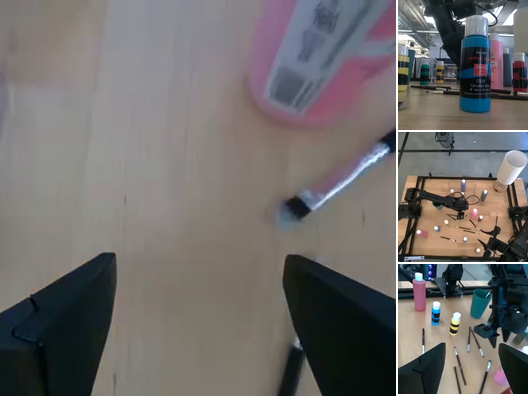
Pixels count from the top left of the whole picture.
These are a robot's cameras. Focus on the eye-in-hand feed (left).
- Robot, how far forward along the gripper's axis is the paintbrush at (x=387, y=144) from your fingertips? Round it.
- Roughly 6 centimetres.
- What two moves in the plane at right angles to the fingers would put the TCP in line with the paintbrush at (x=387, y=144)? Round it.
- Right: 8 centimetres; up: 3 centimetres.
